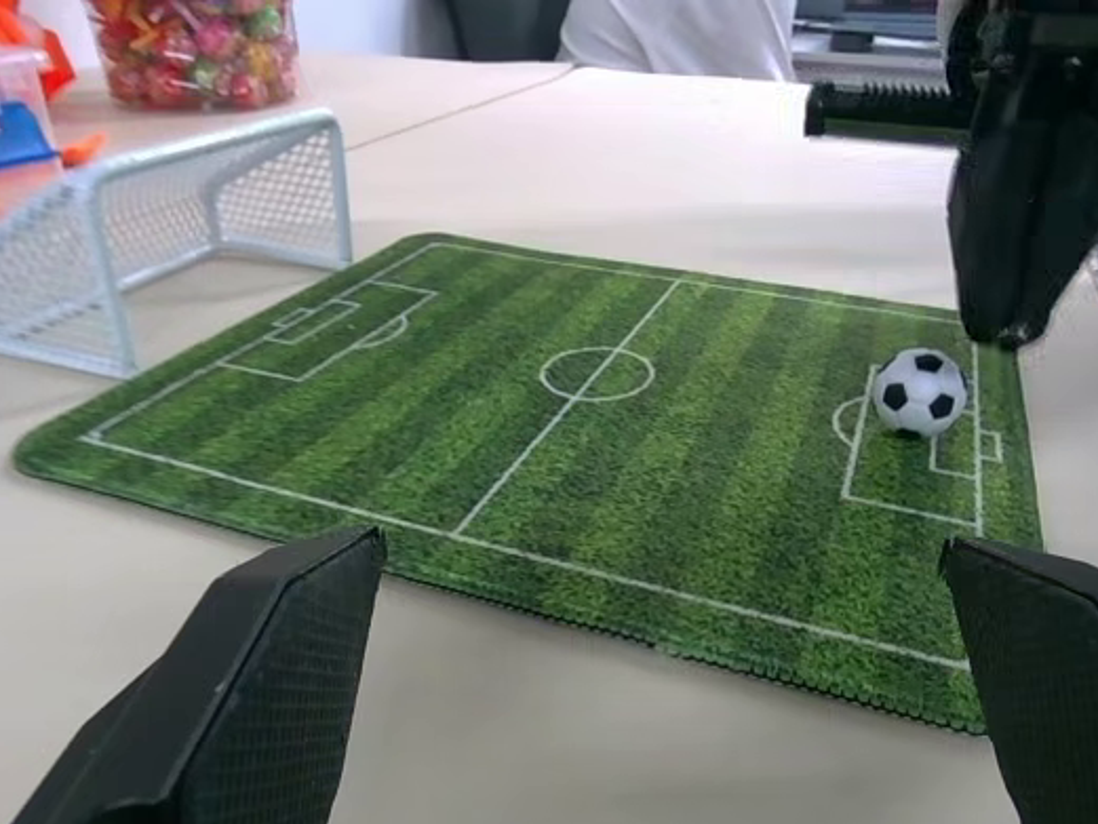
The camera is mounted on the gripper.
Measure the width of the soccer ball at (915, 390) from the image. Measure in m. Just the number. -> 0.023
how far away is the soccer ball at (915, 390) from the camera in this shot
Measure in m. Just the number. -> 0.204
